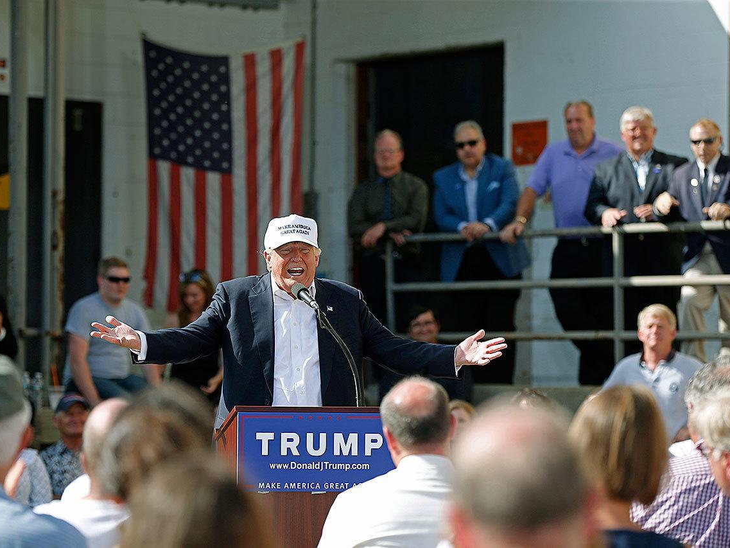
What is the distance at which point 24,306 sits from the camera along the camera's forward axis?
18205 mm

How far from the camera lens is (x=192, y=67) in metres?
20.5

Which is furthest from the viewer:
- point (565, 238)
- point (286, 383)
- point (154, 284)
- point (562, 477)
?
point (154, 284)

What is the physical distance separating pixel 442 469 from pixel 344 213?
1522 cm

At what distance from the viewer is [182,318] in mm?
16978

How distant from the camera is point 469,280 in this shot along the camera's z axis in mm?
17426

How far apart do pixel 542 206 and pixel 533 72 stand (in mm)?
1140

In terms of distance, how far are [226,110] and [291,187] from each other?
0.87 m

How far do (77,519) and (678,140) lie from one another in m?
13.2

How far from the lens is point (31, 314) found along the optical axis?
19876mm

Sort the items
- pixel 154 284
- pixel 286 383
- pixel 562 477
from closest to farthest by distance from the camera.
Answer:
pixel 562 477 < pixel 286 383 < pixel 154 284

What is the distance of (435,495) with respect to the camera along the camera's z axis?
249 inches

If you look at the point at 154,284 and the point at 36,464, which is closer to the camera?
the point at 36,464

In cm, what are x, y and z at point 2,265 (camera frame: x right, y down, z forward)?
(-298, -7, 1987)

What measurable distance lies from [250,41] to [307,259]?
1128 cm

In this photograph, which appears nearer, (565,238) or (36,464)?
(36,464)

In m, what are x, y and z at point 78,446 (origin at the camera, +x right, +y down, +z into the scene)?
(-1.79, 1.08, 15.08)

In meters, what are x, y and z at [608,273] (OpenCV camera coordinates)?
(1.65, 0.00, 16.42)

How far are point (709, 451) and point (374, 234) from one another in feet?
37.0

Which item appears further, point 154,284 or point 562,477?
point 154,284

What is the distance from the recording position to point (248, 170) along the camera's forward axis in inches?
819

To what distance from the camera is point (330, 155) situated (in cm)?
2169

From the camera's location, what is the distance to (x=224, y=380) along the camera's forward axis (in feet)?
34.2
